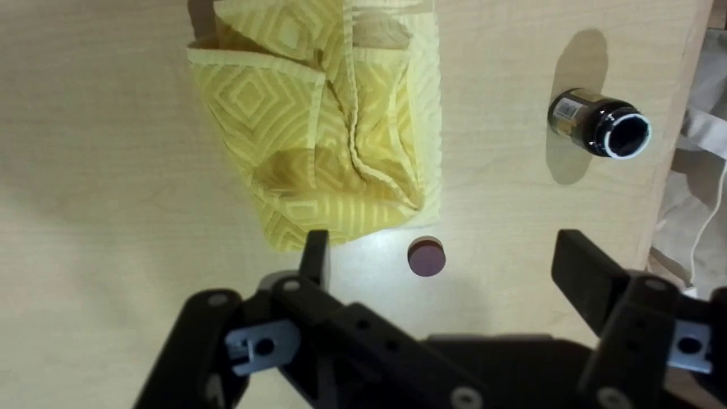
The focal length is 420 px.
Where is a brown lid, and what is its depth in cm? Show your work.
Location: (427, 258)
Edge pixels: (419, 237), (432, 276)
Size in the image = √((432 − 419)² + (276 − 237)²) = 41 px
True size ≈ 4.6 cm
Distance = focal length × true size ÷ size in the image = 420 × 4.6 ÷ 41 = 47.1 cm
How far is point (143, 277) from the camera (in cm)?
45.0
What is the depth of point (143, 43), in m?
0.355
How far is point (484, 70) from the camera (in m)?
0.376
